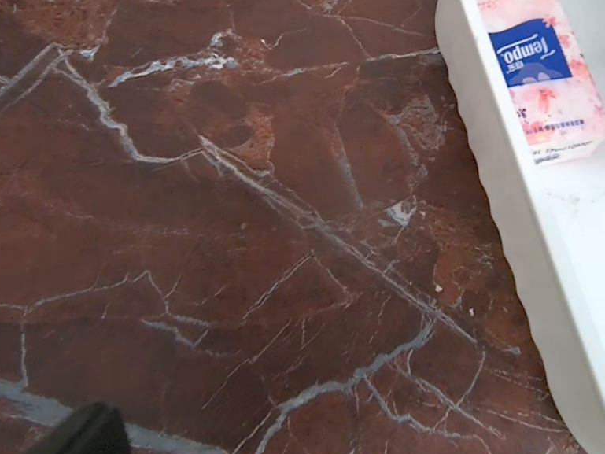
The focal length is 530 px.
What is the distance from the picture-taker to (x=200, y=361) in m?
0.21

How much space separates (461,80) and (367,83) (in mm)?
50

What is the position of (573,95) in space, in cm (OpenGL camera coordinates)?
(11.3, 5.0, -20.1)

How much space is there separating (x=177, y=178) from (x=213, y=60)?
0.06m

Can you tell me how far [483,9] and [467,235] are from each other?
9.3cm

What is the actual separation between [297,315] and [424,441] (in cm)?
6.3

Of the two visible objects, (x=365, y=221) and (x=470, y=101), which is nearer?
(x=470, y=101)

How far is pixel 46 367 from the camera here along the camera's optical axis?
0.21 metres

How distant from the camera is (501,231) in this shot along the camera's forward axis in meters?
0.21

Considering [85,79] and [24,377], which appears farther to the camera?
[85,79]

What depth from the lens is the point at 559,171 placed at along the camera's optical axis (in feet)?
0.73

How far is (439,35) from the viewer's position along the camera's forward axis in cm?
22.9

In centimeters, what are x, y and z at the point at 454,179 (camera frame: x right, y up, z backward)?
(6.8, 2.0, -22.9)

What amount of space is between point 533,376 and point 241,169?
141 millimetres

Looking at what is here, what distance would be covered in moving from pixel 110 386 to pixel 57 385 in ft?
0.06

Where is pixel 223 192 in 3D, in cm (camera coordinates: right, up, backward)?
(-3.1, 1.5, -22.9)

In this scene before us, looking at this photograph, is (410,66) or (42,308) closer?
(42,308)

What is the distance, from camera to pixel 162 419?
209mm

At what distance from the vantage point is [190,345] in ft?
0.70

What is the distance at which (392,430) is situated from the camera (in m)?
0.21

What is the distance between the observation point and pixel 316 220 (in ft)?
0.74
